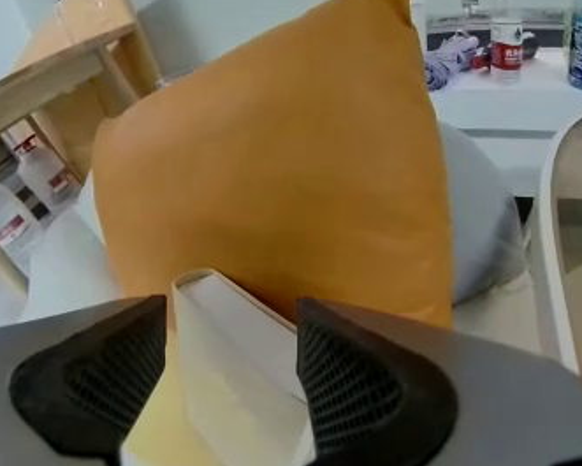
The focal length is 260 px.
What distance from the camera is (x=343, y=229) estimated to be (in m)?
0.196

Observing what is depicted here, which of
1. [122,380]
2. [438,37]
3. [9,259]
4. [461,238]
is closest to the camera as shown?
[122,380]

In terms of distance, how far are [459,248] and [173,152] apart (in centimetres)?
28.9

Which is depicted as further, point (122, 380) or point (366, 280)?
point (366, 280)

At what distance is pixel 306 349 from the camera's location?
0.102m

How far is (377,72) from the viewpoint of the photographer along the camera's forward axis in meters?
0.158

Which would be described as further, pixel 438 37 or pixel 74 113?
pixel 74 113

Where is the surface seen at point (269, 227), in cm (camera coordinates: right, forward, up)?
(-1.6, 21.3, 0.4)

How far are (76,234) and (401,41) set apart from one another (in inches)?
24.88

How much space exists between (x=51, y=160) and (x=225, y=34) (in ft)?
4.271

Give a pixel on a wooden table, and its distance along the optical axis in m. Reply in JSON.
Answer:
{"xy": [30, 94], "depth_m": 0.379}

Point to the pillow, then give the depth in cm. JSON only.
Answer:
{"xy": [275, 164], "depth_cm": 19.5}

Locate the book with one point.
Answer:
(231, 415)

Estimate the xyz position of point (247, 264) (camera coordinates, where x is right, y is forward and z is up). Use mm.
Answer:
(-37, 233, -28)

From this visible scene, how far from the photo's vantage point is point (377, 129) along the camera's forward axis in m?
0.169

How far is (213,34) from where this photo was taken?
0.721 metres

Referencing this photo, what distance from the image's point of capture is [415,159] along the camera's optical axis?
17.5cm

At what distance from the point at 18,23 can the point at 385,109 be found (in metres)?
1.830

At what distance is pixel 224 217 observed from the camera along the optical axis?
0.741 ft

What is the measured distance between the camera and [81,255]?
0.446 metres
